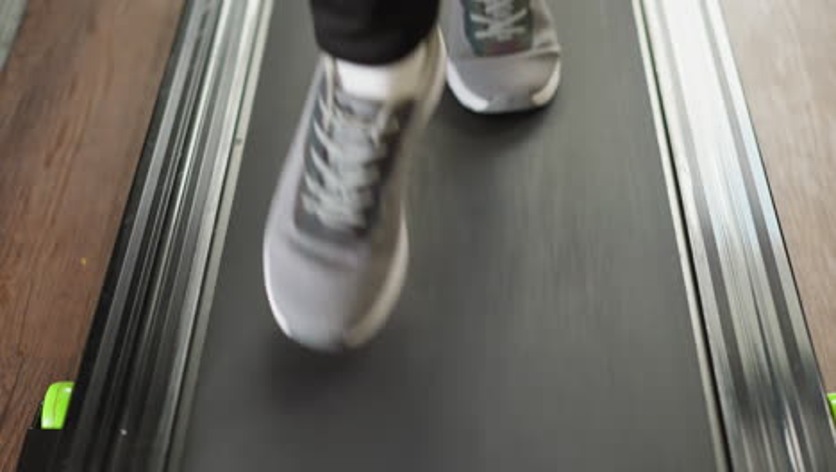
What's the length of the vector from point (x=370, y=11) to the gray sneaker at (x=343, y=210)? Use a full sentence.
The segment joining point (x=370, y=11) and the gray sneaker at (x=343, y=210) has a length of 17.7cm.

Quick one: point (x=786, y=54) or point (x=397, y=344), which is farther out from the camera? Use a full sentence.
Given point (x=397, y=344) and point (x=786, y=54), the farther one from the lens is point (x=786, y=54).

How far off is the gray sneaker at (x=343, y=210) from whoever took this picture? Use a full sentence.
The z-distance from the camera to the gray sneaker at (x=343, y=210) is 76.7cm.

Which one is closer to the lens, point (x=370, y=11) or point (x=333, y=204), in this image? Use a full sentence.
Between point (x=370, y=11) and point (x=333, y=204), the one closer to the camera is point (x=370, y=11).

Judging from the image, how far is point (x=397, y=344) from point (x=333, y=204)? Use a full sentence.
In the real scene, point (x=397, y=344) and point (x=333, y=204) are separated by 13.0cm, point to point.

